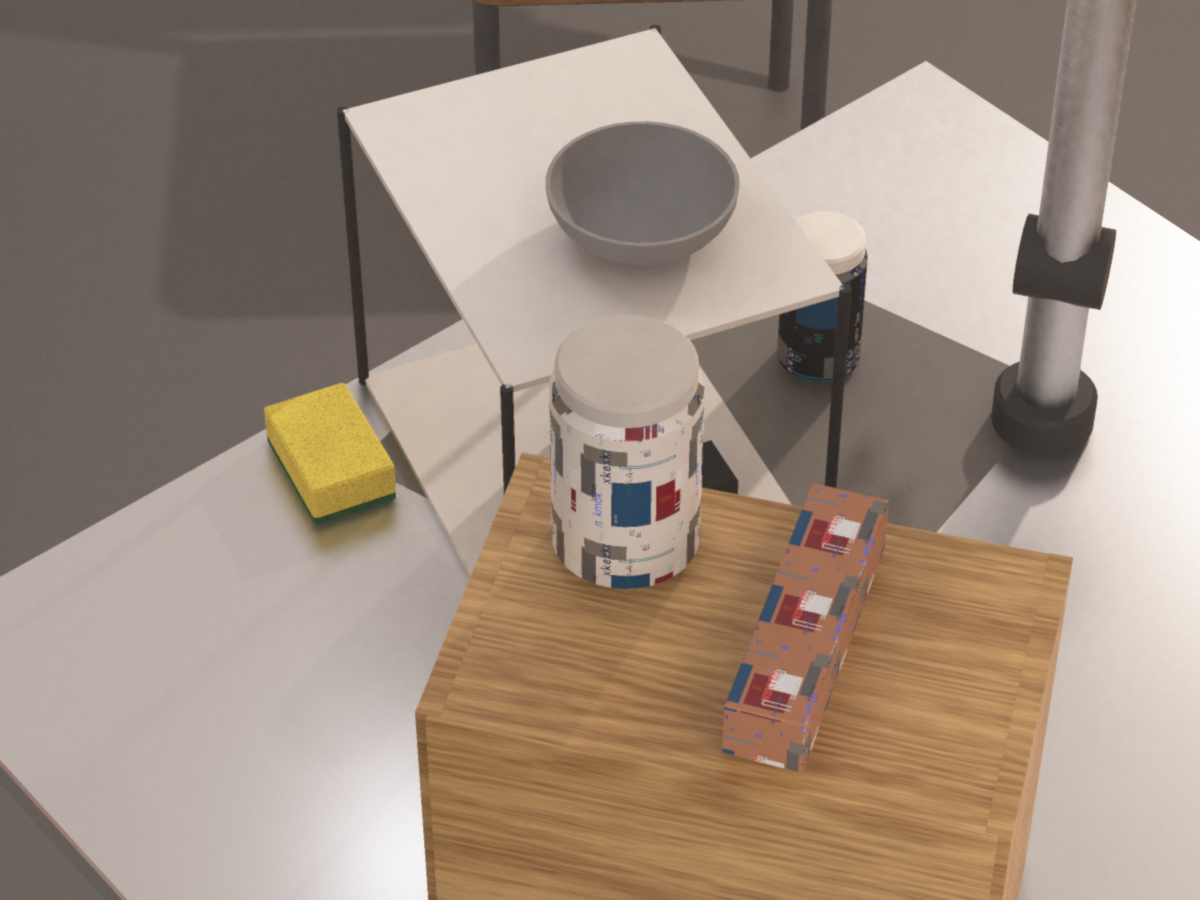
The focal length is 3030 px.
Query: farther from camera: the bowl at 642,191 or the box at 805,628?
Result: the bowl
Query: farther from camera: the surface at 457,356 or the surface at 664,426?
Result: the surface at 457,356
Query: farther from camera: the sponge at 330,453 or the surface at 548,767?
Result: the sponge at 330,453
